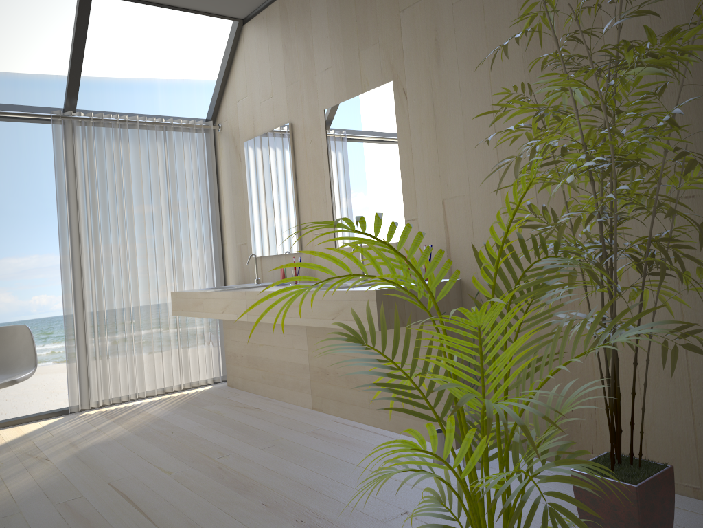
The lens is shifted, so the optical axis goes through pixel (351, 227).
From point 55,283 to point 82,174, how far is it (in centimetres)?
1031

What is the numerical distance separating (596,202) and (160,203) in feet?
11.8

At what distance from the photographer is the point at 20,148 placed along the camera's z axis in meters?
13.3

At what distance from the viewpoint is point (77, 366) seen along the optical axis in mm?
4198

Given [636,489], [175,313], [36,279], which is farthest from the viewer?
[36,279]

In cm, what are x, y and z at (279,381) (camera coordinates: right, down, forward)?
(-49, 104, 408)

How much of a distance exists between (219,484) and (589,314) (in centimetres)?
192

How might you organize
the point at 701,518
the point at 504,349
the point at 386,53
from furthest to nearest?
the point at 386,53 → the point at 701,518 → the point at 504,349

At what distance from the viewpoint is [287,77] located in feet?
13.5

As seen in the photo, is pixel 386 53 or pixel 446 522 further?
pixel 386 53

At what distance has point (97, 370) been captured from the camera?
4.23m

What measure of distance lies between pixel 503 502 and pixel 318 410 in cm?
256

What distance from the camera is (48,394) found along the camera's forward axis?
13.1 m

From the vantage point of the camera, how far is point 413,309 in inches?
107

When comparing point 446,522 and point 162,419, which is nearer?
point 446,522

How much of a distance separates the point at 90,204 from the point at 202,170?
0.89m

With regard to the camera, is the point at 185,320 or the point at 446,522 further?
the point at 185,320

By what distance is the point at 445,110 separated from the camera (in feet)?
9.71

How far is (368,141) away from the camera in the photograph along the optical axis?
11.3 feet

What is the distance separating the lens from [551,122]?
7.08 ft

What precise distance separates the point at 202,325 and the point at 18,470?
180 centimetres

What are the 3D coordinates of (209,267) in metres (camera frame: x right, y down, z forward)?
(-1.13, 0.32, 4.81)

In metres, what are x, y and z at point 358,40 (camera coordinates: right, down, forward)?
(0.04, -1.07, 3.48)
